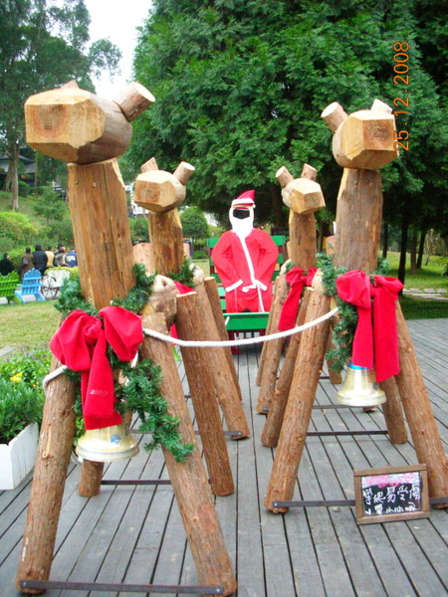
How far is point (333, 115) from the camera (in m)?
3.124
